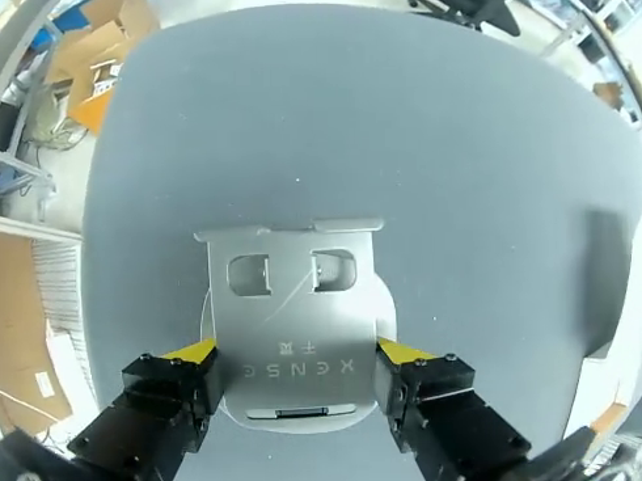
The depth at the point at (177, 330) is 17.7 centimetres.
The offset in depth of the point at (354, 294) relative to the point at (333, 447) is -7.2 centimetres.
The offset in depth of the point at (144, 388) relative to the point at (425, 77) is -15.5 centimetres.
